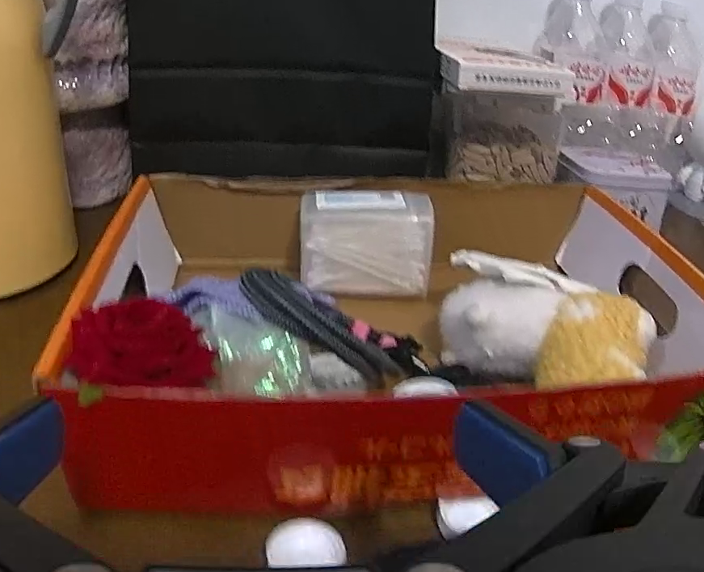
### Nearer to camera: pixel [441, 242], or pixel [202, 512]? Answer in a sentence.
Pixel [202, 512] is closer to the camera.

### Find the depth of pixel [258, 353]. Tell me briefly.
Approximately 24.8 centimetres.

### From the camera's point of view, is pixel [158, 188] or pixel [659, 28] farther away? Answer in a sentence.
My answer is pixel [659, 28].

